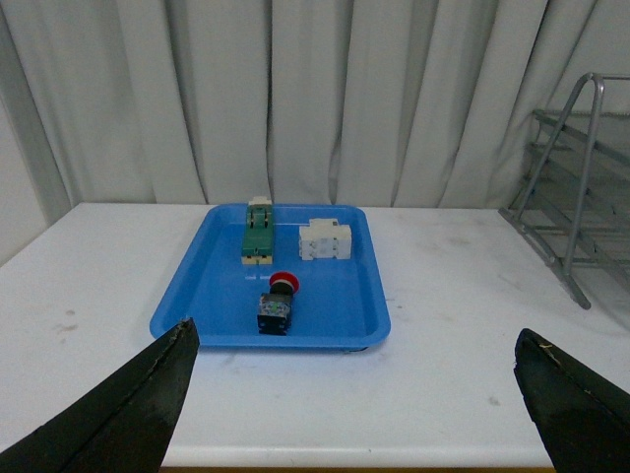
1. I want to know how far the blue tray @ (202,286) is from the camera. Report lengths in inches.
The depth is 21 in.
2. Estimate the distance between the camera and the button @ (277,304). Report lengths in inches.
18 in, roughly.
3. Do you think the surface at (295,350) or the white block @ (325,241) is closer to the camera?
I'd say the surface at (295,350).
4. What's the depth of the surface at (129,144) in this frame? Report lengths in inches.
Somewhere near 27 in.
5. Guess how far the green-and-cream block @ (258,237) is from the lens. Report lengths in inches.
Maybe 24 in.
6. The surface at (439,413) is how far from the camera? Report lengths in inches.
Depth: 15 in.
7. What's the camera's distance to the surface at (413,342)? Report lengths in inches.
The depth is 18 in.
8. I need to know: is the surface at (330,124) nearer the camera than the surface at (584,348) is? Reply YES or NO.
NO.
